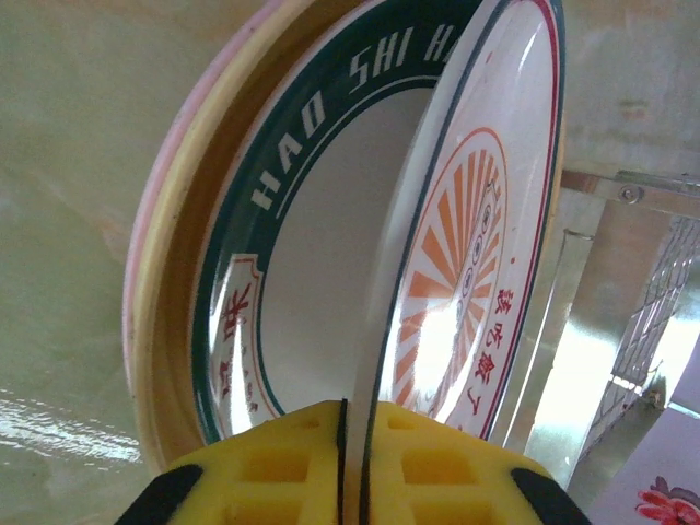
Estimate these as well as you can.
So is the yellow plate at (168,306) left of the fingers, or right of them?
left

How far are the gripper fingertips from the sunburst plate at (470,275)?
~84 mm

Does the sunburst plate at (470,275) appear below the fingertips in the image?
no

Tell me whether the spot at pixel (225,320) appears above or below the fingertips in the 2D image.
above

